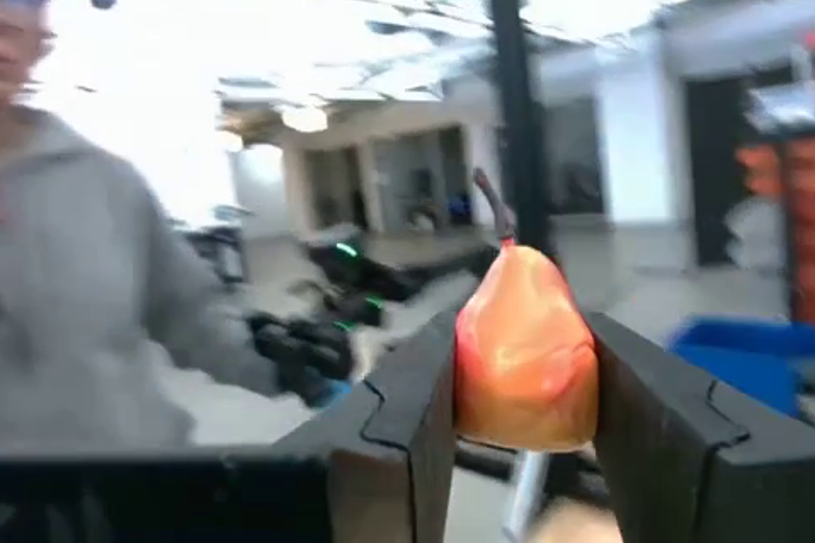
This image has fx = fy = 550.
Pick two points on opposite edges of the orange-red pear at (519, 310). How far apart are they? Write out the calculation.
Physical size ≈ 2.1 cm
Endpoints: (460, 310), (579, 310)
Size in the image = 579 - 460 = 119 px
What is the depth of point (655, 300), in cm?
375.9
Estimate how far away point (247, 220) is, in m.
5.254
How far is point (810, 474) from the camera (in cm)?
4.4
